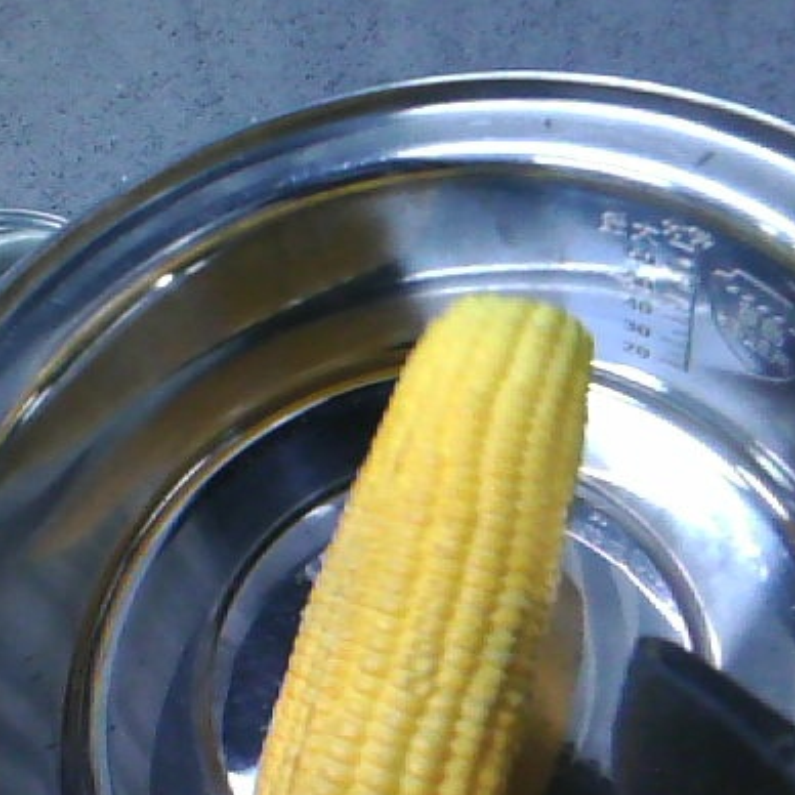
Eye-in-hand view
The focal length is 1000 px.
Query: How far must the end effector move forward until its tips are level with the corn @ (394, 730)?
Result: Roughly 4.6 cm ahead of the tips.
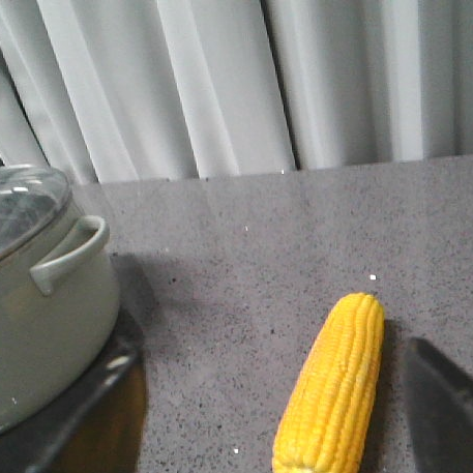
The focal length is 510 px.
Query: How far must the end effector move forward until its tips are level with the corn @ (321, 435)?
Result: Roughly 12.6 cm ahead of the tips.
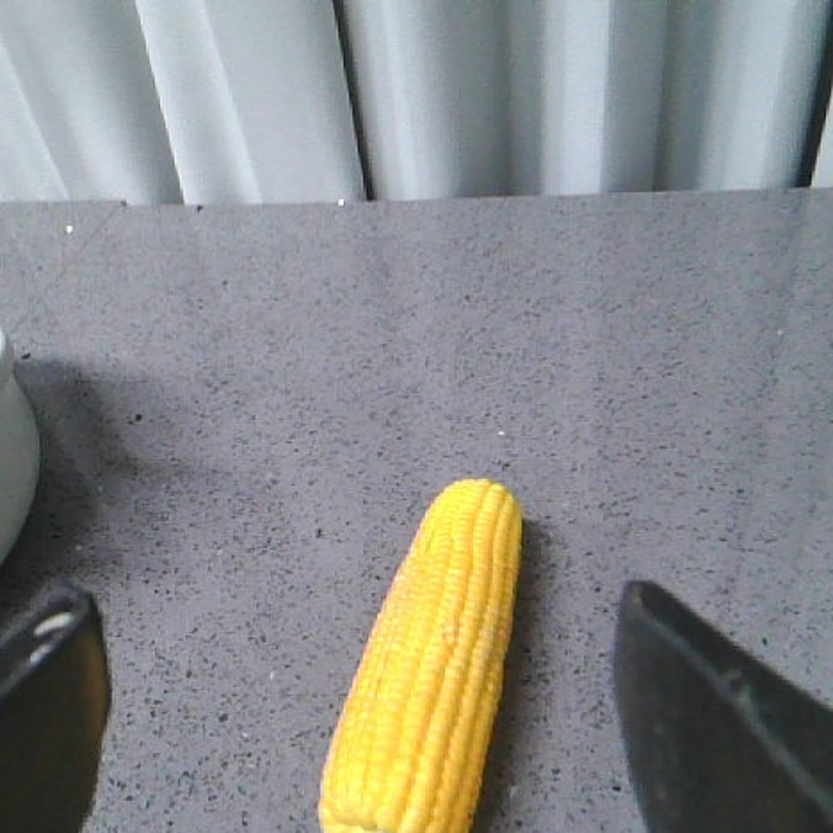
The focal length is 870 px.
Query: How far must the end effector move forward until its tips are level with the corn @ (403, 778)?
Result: Roughly 11.3 cm ahead of the tips.
